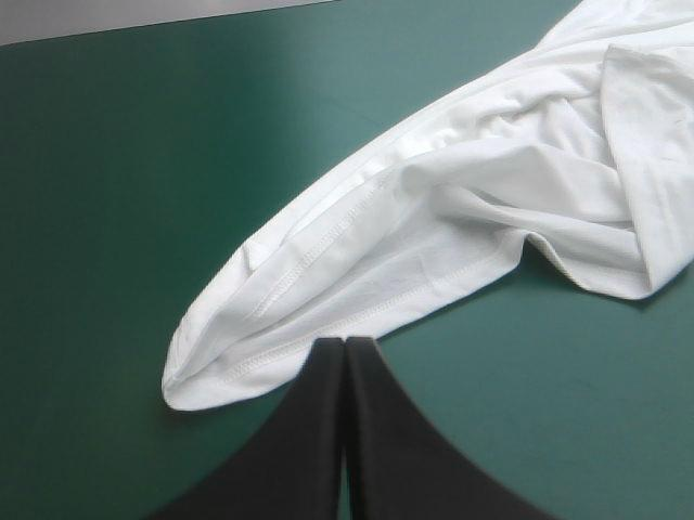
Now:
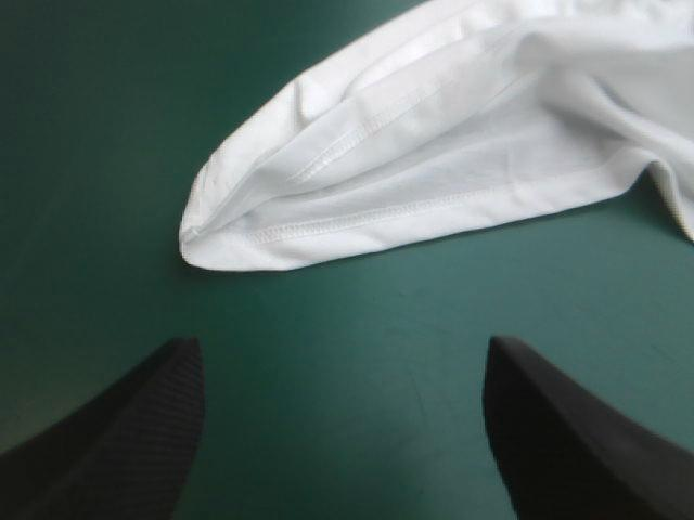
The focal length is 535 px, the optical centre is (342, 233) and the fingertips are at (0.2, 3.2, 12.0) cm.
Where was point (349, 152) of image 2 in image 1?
[292, 286]
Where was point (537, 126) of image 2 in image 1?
[438, 234]
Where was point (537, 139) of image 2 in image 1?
[441, 243]
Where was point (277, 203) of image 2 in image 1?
[241, 342]
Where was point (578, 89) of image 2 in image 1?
[459, 199]
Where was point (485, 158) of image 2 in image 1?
[403, 267]
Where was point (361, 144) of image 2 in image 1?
[300, 278]
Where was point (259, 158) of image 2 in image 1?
[218, 308]
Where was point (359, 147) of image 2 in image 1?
[299, 281]
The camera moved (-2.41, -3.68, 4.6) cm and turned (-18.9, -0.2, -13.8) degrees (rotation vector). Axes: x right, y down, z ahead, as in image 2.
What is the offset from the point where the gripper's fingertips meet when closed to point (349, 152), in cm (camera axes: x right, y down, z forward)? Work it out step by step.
In image 1: (292, 286)
Lens distortion: small
Corrected for the turn = (292, 286) rotated by (18.9, 0.2, 13.8) degrees = (303, 95)
Shift in y = 95 - 152 = -57 px
Pixels from centre = 95 - 233 = -138 px
Depth = (focal length × move down - pixels from centre × move ahead) / shift = (535 × (-3.68) - (-138) × 4.6) / (-57) = (-1968.8 - (-634.8)) / (-57) = -1334 / (-57) = 23.4 cm
Right of the camera = (x - centre x) × depth / focal length = (349 - 342) × 23.4 / 535 = 0.3 cm
Down from the camera = (y - centre y) × depth / focal length = (152 - 233) × 23.4 / 535 = -3.5 cm
Offset = (right, down, depth) - fingertips = (0.3, -3.5, 23.4) - (0.2, 3.2, 12.0) = (0.1, -6.7, 11.4) cm
Between the fingers? no
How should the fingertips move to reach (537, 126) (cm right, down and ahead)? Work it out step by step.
In image 1: (438, 234)
Lens distortion: small
Corrected for the turn = (438, 234) rotated by (18.9, 0.2, 13.8) degrees = (463, 78)
Shift in x = 463 - 537 = -74 px
Pixels from centre = 463 - 342 = 121 px
Depth = (focal length × move right - pixels from centre × move ahead) / shift = (535 × (-2.41) - 121 × 4.6) / (-74) = (-1289.35 - 556.6) / (-74) = -1845.95 / (-74) = 24.9 cm
Right of the camera = (x - centre x) × depth / focal length = (537 - 342) × 24.9 / 535 = 9.1 cm
Down from the camera = (y - centre y) × depth / focal length = (126 - 233) × 24.9 / 535 = -5.0 cm
Offset = (right, down, depth) - fingertips = (9.1, -5.0, 24.9) - (0.2, 3.2, 12.0) = (8.9, -8.2, 12.9) cm
Between the fingers? no
